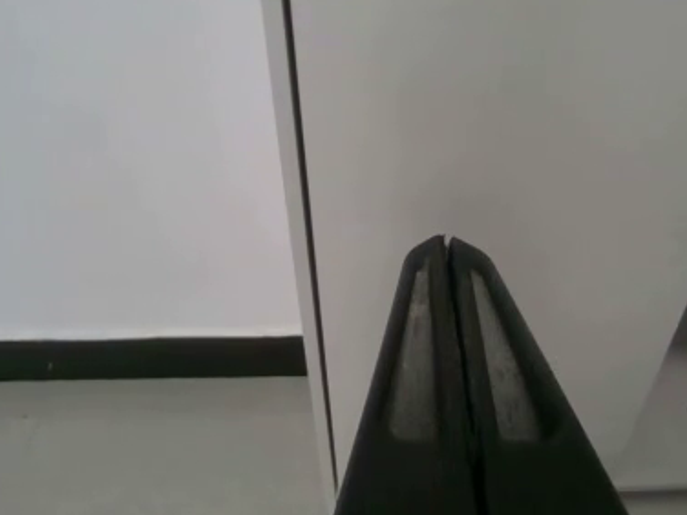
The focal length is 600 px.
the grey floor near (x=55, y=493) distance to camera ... 63.3 centimeters
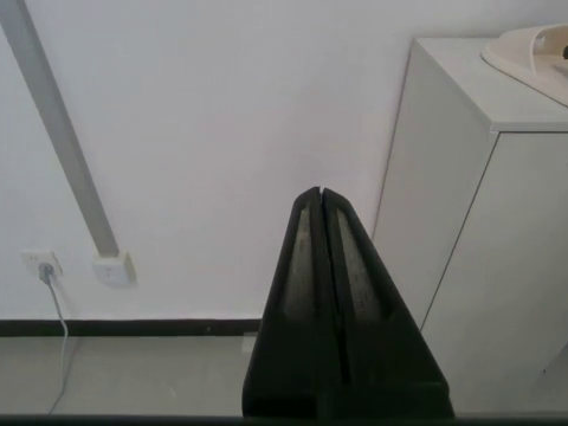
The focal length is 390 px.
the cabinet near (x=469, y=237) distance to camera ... 39.0 centimeters
